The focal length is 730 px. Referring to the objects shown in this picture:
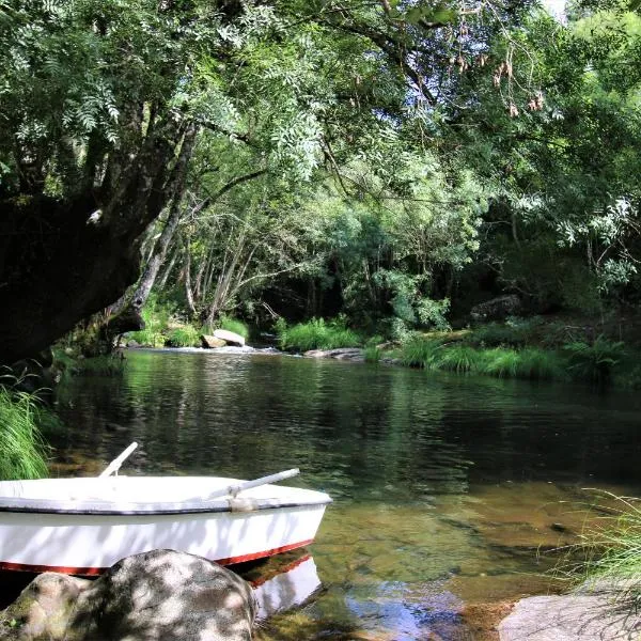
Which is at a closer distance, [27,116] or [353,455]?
[27,116]

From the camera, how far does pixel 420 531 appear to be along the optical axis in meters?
7.11

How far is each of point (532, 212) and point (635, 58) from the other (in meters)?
2.72

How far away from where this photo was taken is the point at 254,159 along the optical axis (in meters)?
9.88

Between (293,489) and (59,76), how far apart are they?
3896 mm

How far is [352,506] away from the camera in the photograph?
25.7 ft

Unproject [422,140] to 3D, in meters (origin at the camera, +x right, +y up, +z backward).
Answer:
(1.08, 1.90, -7.73)

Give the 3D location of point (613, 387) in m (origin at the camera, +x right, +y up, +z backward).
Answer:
(8.80, -2.00, -21.97)

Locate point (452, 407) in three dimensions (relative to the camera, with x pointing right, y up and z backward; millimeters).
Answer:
(2918, -1926, -16188)

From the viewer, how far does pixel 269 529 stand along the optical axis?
5.84m

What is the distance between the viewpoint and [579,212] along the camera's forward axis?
8.49m

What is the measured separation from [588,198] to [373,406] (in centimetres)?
836

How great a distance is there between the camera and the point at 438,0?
548 centimetres

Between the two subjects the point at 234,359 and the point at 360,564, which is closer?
the point at 360,564

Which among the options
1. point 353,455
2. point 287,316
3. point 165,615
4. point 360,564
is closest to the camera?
point 165,615

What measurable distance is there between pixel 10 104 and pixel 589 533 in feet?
21.3

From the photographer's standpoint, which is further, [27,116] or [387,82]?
[387,82]

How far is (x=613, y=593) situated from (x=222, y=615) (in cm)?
239

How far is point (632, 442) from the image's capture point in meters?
12.5

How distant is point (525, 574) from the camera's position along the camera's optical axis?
19.7 ft

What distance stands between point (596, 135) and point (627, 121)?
398 mm

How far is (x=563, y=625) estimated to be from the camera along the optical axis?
4.37m

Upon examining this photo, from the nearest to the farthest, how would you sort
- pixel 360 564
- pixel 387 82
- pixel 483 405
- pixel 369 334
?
1. pixel 360 564
2. pixel 387 82
3. pixel 483 405
4. pixel 369 334
